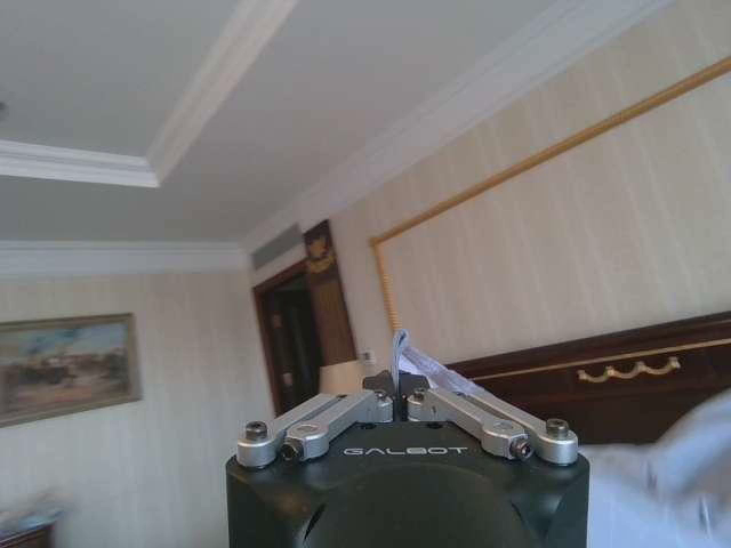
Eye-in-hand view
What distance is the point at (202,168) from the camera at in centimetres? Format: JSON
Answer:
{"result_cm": 249}
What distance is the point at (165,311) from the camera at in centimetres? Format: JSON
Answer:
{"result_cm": 334}
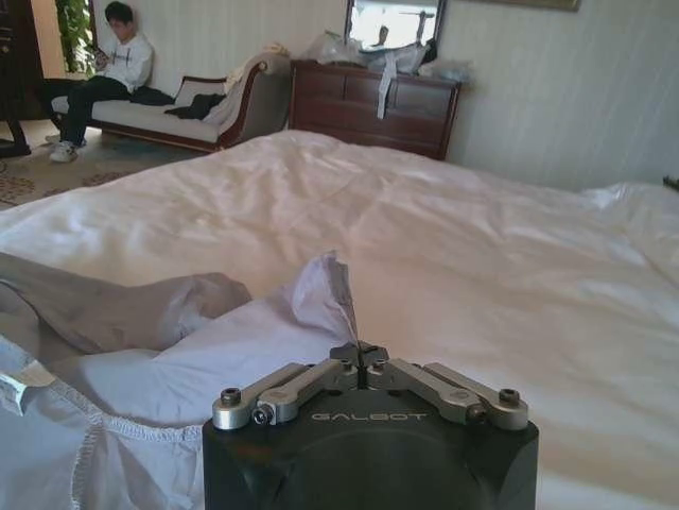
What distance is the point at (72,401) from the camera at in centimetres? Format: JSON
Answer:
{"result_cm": 25}
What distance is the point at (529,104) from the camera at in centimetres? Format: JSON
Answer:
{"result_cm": 297}
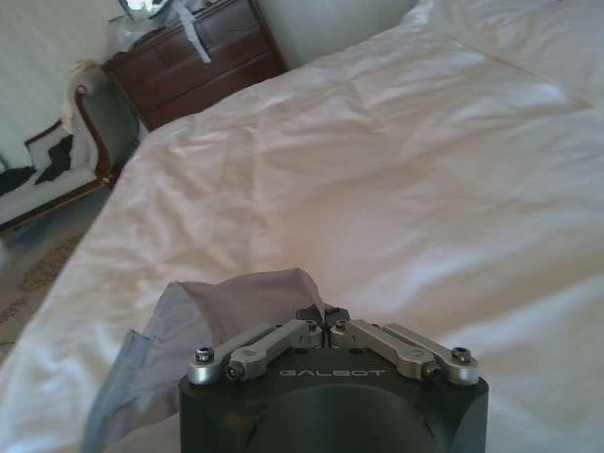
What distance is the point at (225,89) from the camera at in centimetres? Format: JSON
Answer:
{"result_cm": 278}
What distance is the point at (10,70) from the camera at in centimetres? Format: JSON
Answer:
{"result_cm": 305}
